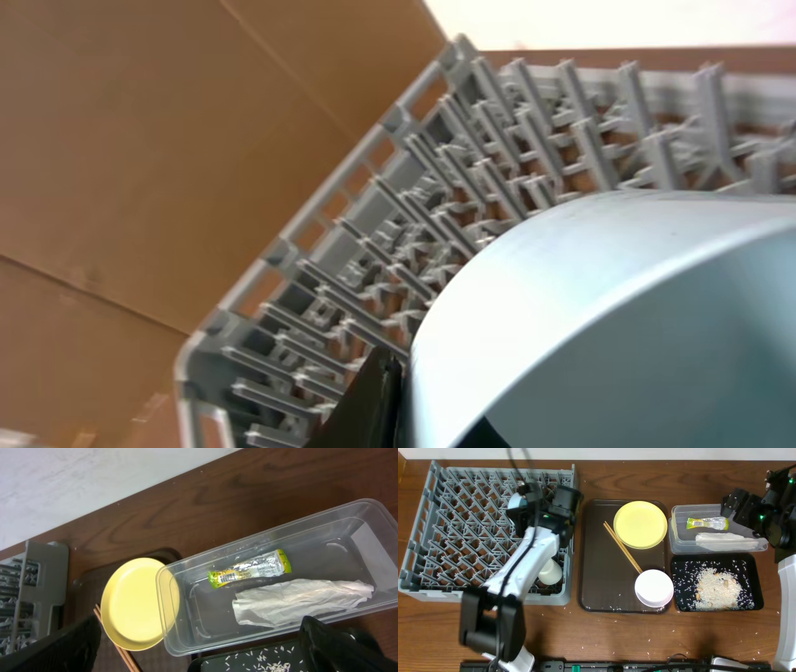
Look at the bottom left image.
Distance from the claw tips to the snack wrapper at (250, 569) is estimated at 26 centimeters.
